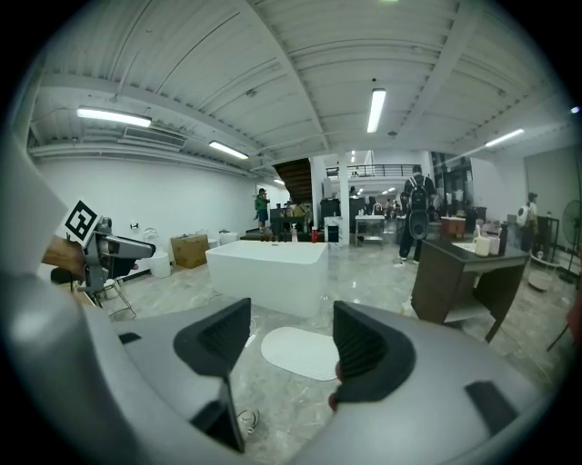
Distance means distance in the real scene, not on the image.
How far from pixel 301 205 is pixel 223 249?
2708 mm

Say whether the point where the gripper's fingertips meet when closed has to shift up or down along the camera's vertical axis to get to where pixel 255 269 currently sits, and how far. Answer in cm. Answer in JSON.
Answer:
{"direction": "down", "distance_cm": 30.9}

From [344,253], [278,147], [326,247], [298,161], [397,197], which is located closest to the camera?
[326,247]

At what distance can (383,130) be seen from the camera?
2.470m

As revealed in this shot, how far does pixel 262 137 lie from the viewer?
2.879 metres

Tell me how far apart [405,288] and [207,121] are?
403.1 centimetres

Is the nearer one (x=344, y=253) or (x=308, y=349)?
(x=308, y=349)

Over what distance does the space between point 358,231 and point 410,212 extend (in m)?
1.832

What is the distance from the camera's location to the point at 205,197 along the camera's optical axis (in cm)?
345.8

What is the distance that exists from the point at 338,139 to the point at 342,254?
9.847ft

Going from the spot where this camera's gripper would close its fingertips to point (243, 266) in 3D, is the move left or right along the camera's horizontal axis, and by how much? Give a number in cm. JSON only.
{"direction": "left", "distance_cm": 51.2}

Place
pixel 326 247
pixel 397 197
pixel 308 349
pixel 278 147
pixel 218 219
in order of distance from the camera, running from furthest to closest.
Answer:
1. pixel 397 197
2. pixel 218 219
3. pixel 278 147
4. pixel 326 247
5. pixel 308 349

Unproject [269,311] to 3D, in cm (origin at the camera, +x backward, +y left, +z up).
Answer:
(-129.1, 25.0, -82.3)

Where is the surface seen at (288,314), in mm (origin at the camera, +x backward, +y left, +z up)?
(-1230, 49, -821)

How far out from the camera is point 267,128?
2527mm

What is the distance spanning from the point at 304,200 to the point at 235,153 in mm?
3235

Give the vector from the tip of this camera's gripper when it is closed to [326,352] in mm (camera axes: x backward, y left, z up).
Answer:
(-665, -245, -814)

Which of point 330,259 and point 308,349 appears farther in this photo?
point 330,259

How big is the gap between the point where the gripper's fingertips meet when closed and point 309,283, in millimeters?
1075

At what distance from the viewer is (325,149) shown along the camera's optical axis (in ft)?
11.348

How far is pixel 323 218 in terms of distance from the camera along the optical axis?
13.184 feet

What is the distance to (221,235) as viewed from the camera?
375.1 centimetres

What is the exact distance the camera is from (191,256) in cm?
239.8

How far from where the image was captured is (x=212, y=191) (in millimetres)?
3662

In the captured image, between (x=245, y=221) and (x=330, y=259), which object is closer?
(x=330, y=259)

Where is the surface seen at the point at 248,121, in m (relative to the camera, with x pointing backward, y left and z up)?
(-2.181, 0.887, 2.195)

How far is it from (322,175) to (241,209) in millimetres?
3409
